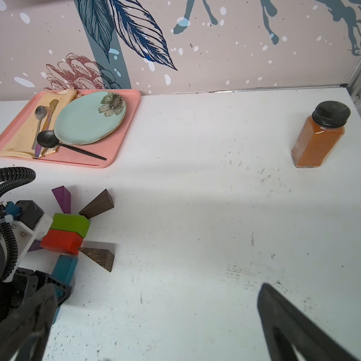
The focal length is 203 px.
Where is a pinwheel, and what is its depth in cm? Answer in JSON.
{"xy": [66, 231], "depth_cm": 35.4}
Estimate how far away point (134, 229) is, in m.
0.36
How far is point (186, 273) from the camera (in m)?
0.31
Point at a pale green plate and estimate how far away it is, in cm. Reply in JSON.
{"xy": [85, 122], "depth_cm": 54.7}
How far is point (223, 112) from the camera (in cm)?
48.9
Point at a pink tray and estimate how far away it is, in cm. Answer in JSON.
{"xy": [123, 124], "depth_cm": 52.2}
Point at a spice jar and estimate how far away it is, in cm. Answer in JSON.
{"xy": [318, 140], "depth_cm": 31.6}
